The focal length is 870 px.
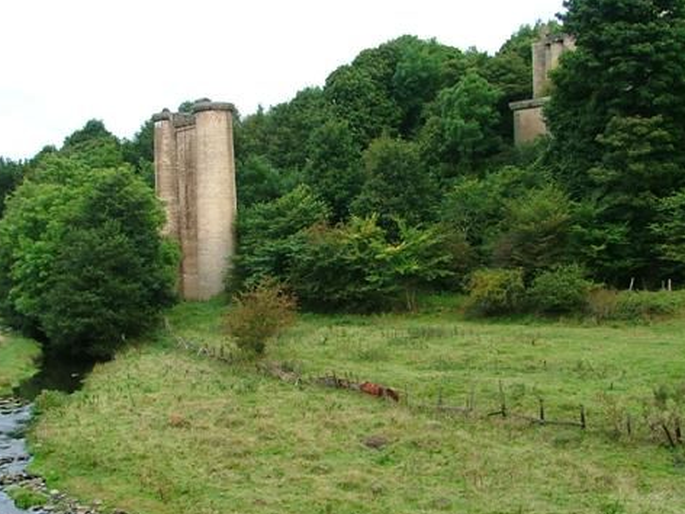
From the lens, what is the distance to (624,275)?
37.7 m

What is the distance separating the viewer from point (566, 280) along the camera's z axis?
34836mm

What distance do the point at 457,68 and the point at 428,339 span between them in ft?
103

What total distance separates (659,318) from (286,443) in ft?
56.8

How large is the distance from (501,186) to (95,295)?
20.2 metres

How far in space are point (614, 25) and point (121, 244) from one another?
24.3 m

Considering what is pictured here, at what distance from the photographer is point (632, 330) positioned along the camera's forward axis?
1251 inches

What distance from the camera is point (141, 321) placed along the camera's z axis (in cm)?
4195

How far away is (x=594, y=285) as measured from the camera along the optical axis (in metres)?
35.1

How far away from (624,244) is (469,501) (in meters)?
22.4

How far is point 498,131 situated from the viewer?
2115 inches

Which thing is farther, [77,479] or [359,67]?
[359,67]

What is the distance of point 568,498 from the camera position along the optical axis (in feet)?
55.2

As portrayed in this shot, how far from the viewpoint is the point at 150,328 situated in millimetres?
42929

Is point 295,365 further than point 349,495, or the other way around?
point 295,365

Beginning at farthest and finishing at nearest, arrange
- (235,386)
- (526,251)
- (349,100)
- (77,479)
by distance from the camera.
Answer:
(349,100) > (526,251) > (235,386) > (77,479)

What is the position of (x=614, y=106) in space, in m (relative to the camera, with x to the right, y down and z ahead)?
(11.75, -6.48, 37.89)

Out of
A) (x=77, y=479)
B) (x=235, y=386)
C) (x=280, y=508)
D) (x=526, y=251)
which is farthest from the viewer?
(x=526, y=251)

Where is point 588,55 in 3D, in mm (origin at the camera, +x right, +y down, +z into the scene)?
(10715, -8745, 38292)

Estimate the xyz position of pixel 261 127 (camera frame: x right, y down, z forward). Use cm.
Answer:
(-602, -970, 6571)

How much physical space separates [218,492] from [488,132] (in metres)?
37.2

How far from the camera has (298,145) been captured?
6083 centimetres

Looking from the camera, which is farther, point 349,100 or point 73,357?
point 349,100
